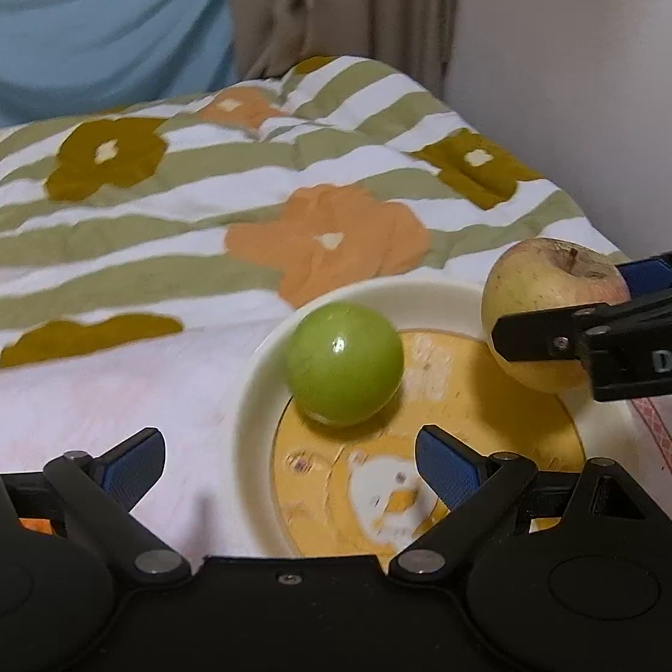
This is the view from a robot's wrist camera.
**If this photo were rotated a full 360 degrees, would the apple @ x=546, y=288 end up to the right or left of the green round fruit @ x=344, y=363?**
right

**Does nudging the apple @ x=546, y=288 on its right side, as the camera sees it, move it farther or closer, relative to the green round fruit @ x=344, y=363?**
closer

